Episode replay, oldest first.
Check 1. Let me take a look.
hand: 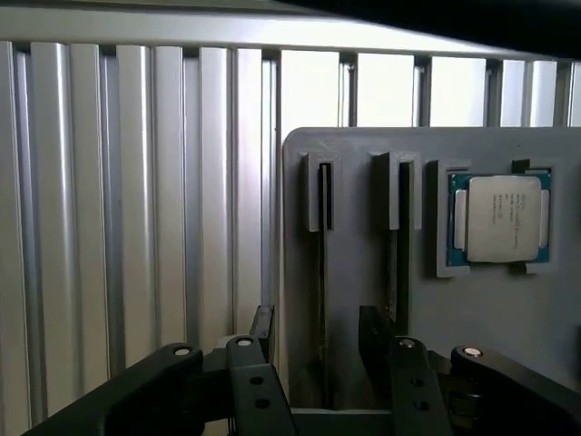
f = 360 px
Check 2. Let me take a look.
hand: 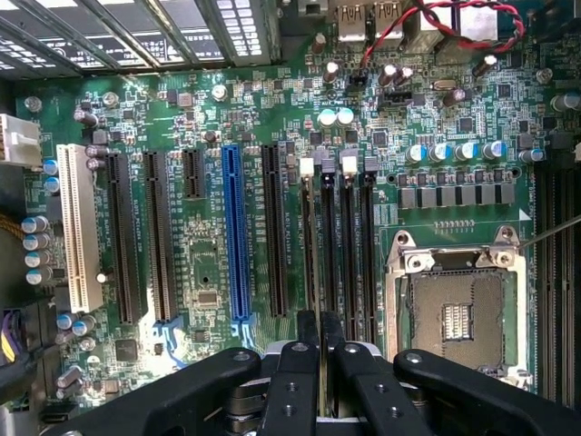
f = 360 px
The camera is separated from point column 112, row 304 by 199 millimetres.
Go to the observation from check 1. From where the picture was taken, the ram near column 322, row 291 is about 171 millimetres away.
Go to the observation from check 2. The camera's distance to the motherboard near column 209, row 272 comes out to 197 millimetres.
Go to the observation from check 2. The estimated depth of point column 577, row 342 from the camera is 195 millimetres.
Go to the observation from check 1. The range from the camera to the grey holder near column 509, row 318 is 193 millimetres.
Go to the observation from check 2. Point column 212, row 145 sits 193 millimetres from the camera.
